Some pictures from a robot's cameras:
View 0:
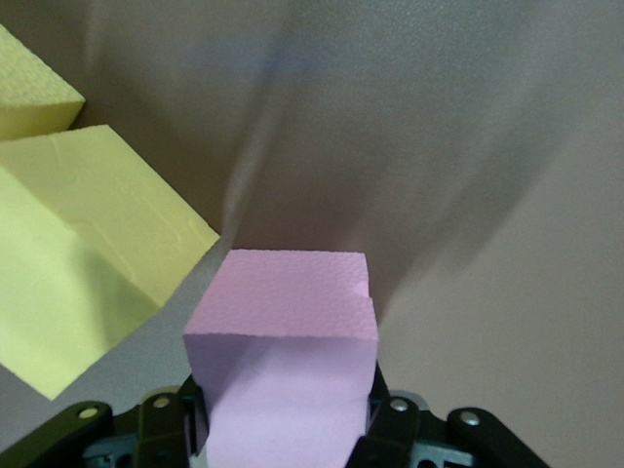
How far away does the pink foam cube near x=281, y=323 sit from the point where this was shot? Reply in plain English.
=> 11.7 cm.
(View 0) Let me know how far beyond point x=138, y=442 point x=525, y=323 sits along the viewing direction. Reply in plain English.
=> By about 8.8 cm.
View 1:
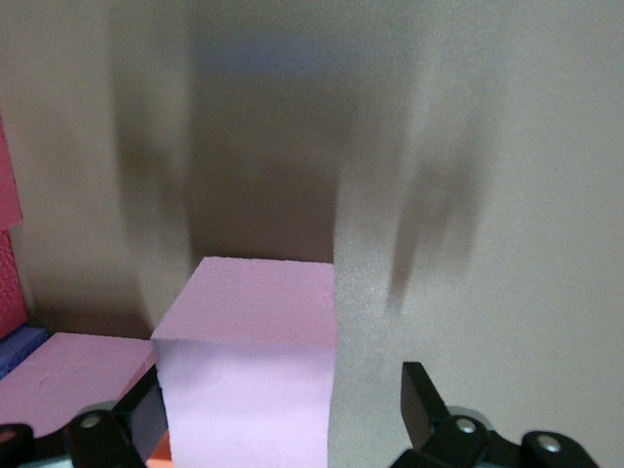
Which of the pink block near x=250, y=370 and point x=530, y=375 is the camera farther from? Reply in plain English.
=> Point x=530, y=375 is further.
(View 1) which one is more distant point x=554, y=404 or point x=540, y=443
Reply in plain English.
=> Point x=554, y=404 is further.
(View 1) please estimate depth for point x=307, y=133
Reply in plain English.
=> It's 15.3 cm away.
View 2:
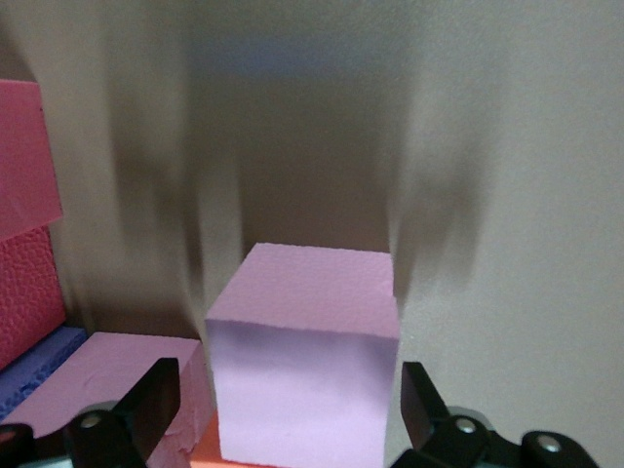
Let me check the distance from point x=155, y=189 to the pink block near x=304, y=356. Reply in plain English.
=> My estimate is 10.3 cm.
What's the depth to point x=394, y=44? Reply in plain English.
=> It's roughly 13.4 cm from the lens.
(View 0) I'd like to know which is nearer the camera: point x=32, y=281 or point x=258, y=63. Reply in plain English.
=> Point x=32, y=281 is closest.
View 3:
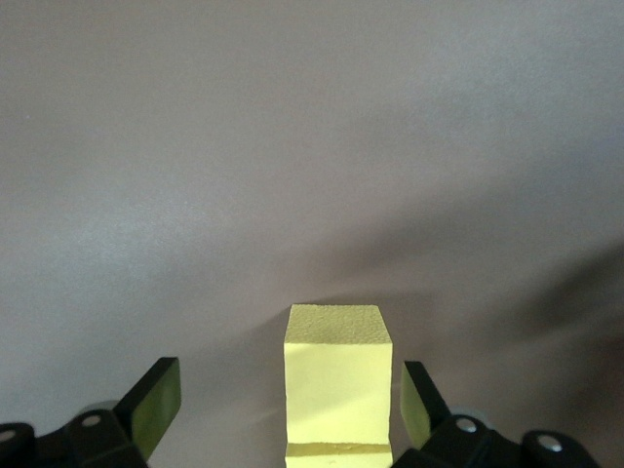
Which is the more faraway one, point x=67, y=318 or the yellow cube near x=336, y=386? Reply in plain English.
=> My answer is point x=67, y=318.
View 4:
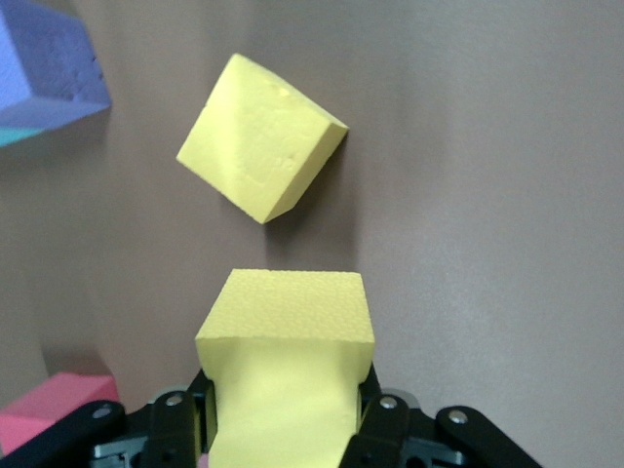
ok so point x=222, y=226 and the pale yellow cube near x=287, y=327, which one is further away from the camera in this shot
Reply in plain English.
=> Point x=222, y=226 is the farther one.
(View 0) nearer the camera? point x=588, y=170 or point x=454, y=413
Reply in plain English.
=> The closer one is point x=454, y=413.
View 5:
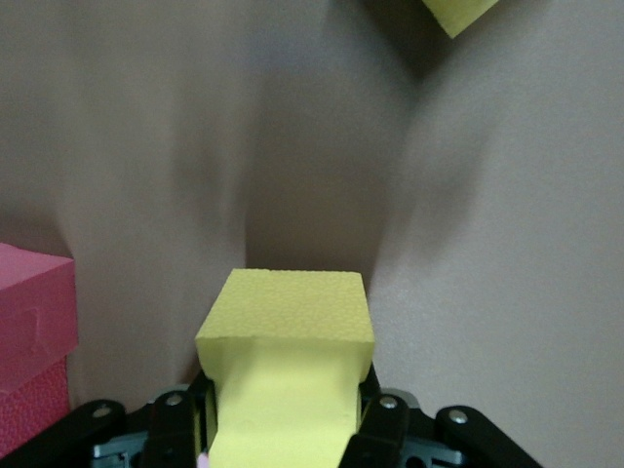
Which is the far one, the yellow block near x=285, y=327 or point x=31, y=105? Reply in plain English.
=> Point x=31, y=105, by depth.
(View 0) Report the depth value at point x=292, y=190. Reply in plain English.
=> Maybe 15.8 cm.
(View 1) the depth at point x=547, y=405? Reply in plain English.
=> About 18.9 cm.
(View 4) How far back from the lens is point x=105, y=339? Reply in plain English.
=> Its depth is about 32.1 cm.
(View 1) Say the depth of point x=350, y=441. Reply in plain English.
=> Approximately 21.3 cm.
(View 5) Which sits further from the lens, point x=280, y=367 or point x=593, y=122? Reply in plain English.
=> It would be point x=593, y=122.
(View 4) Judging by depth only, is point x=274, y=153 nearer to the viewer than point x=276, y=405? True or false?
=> false
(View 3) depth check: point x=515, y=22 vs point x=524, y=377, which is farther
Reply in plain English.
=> Point x=524, y=377 is more distant.
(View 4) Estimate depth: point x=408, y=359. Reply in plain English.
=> I'd estimate 25.9 cm.
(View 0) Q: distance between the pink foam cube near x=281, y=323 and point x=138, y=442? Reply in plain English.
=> It's about 4.8 cm.
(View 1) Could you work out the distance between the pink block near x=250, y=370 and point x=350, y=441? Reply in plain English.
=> Around 12.3 cm.
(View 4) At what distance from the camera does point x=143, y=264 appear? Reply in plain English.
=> I'd estimate 29.3 cm.
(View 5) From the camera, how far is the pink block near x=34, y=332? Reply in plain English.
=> I'd say 20.0 cm.
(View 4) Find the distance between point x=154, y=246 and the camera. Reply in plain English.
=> 28.7 cm from the camera.
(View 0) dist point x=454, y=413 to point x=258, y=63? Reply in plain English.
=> About 13.5 cm.
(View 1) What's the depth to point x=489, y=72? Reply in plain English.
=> Approximately 13.8 cm.
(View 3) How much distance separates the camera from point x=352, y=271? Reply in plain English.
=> Maybe 26.1 cm.
